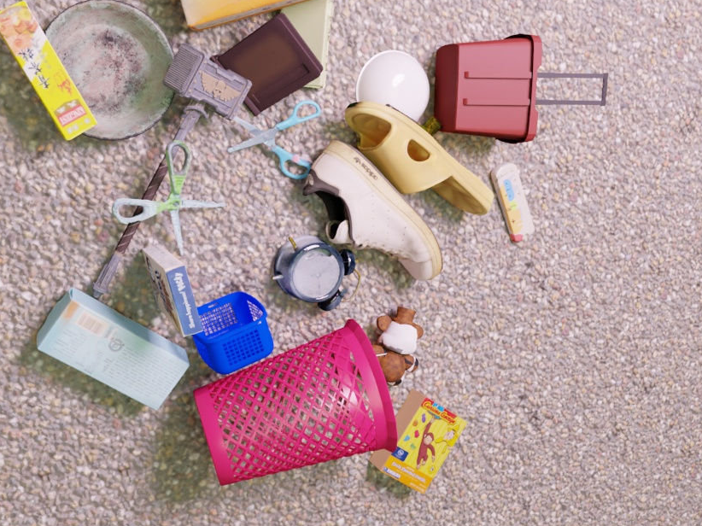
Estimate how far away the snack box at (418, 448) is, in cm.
117.2
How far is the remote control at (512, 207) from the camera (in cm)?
117.0
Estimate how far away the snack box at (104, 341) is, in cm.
96.8
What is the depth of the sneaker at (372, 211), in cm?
104.9
